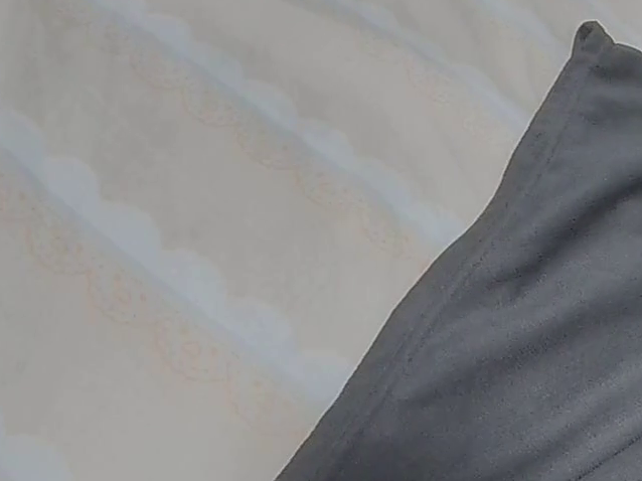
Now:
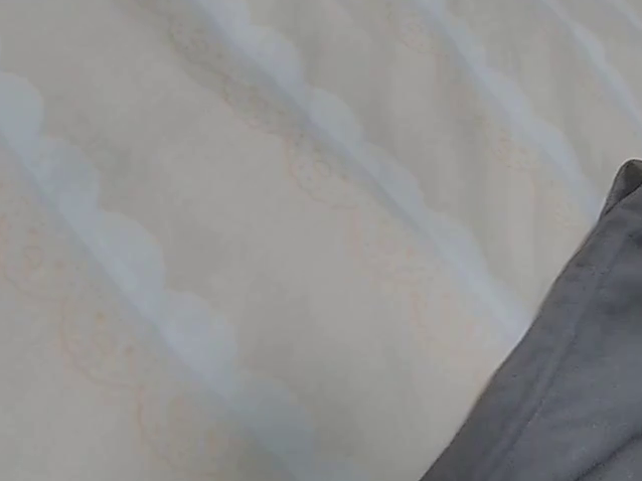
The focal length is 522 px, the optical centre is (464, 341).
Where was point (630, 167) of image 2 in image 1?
[584, 27]
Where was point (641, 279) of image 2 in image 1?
[607, 97]
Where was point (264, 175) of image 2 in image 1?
[343, 51]
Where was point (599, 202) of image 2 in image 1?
[567, 52]
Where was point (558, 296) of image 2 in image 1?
[551, 108]
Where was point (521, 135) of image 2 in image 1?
[503, 16]
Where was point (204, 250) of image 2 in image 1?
[318, 92]
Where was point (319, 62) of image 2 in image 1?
out of view
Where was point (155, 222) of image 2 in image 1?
[284, 81]
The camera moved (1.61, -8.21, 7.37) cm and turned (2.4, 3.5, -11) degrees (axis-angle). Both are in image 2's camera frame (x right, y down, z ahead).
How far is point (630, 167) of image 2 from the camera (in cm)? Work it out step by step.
In image 1: (584, 27)
Lens distortion: too large to triangulate
Depth ≈ 22.3 cm
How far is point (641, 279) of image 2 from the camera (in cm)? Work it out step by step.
In image 1: (607, 97)
Lens distortion: too large to triangulate
Depth ≈ 20.6 cm
